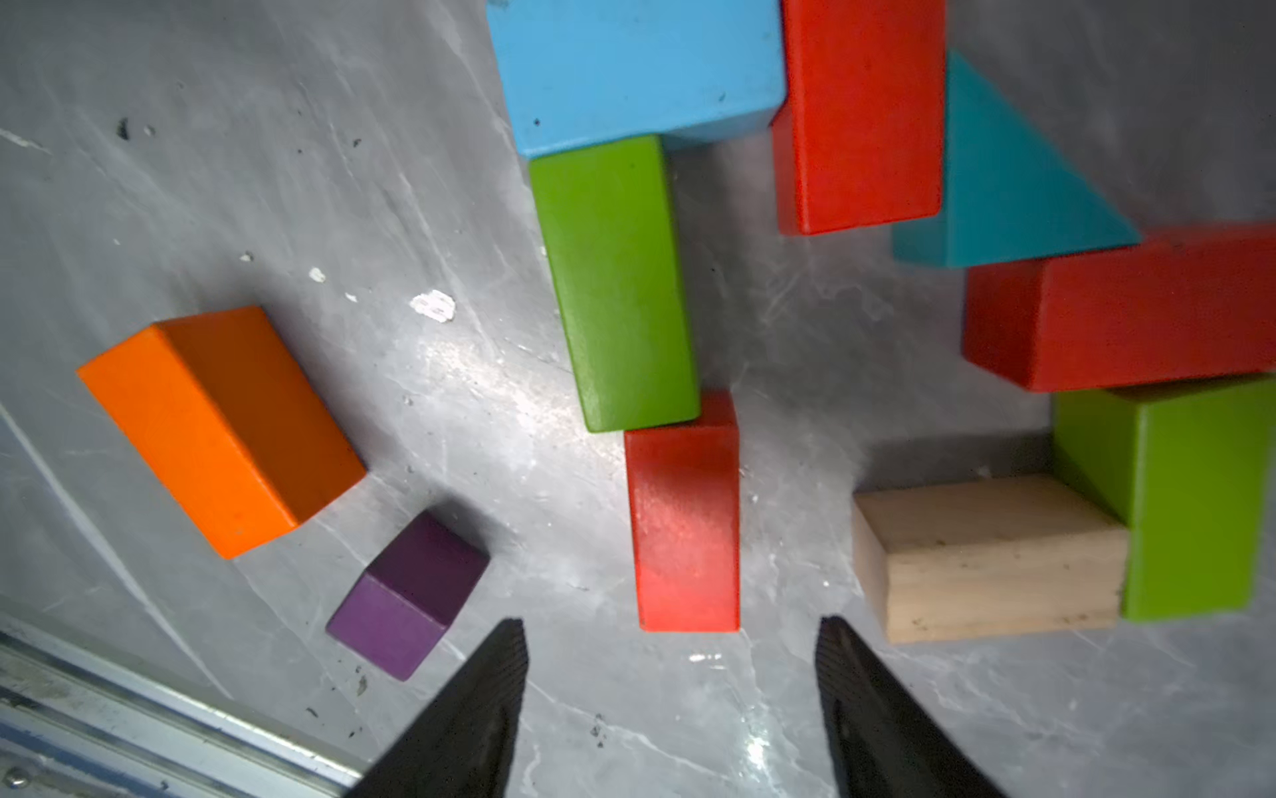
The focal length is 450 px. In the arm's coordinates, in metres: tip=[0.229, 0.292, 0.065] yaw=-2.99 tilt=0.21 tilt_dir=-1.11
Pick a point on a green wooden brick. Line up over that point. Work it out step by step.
Green wooden brick: pixel (600, 189)
Spot straight below the gripper: (659, 563)
Offset right in the image ≈ -0.014 m
Offset up in the image ≈ 0.087 m
Image right, in the arm's axes = (cos(yaw), sin(yaw)) = (cos(-2.99), sin(-2.99)) = (-0.989, -0.151)
Image up, in the arm's axes = (-sin(yaw), cos(yaw)) = (0.151, -0.989)
Move = offset right · image right + offset up · image up = -0.014 · (-0.989, -0.151) + 0.087 · (0.151, -0.989) = (0.027, -0.084) m
Target = tip + move = (0.229, 0.292) + (0.027, -0.084) = (0.256, 0.208) m
Length of the move = √(0.027² + (-0.084)²) = 0.088 m
Lined up already (within 0.02 m)? 0.088 ≥ 0.02, so no
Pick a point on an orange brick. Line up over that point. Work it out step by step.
Orange brick: pixel (206, 392)
Spot straight below the gripper: (659, 563)
Offset right in the image ≈ -0.121 m
Offset up in the image ≈ 0.042 m
Image right, in the arm's axes = (cos(yaw), sin(yaw)) = (cos(-2.99), sin(-2.99)) = (-0.989, -0.151)
Image up, in the arm's axes = (-sin(yaw), cos(yaw)) = (0.151, -0.989)
Move = offset right · image right + offset up · image up = -0.121 · (-0.989, -0.151) + 0.042 · (0.151, -0.989) = (0.126, -0.023) m
Target = tip + move = (0.229, 0.292) + (0.126, -0.023) = (0.355, 0.269) m
Length of the move = √(0.126² + (-0.023)²) = 0.128 m
Lined up already (within 0.02 m)? 0.128 ≥ 0.02, so no
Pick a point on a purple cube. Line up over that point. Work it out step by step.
Purple cube: pixel (396, 613)
Spot straight below the gripper: (659, 563)
Offset right in the image ≈ -0.078 m
Offset up in the image ≈ -0.021 m
Image right, in the arm's axes = (cos(yaw), sin(yaw)) = (cos(-2.99), sin(-2.99)) = (-0.989, -0.151)
Image up, in the arm's axes = (-sin(yaw), cos(yaw)) = (0.151, -0.989)
Move = offset right · image right + offset up · image up = -0.078 · (-0.989, -0.151) + (-0.021) · (0.151, -0.989) = (0.074, 0.033) m
Target = tip + move = (0.229, 0.292) + (0.074, 0.033) = (0.303, 0.325) m
Length of the move = √(0.074² + 0.033²) = 0.081 m
Lined up already (within 0.02 m)? 0.081 ≥ 0.02, so no
